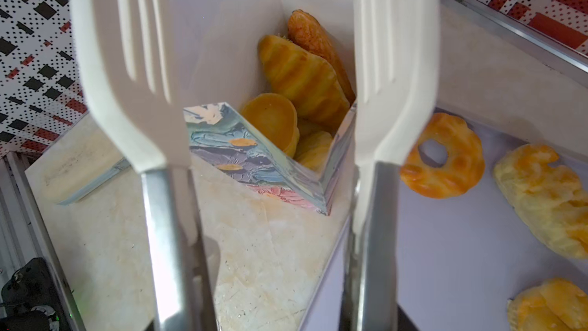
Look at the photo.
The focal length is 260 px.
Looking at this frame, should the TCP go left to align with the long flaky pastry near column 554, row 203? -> Nope
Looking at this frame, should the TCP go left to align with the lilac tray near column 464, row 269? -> Nope
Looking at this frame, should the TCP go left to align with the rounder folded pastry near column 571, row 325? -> Nope
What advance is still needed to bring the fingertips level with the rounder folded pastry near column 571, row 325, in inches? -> Something like 2.9 inches.
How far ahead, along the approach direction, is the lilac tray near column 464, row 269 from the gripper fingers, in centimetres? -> About 13.9 centimetres along the axis.
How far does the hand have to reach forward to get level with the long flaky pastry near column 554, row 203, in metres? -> 0.145 metres more.
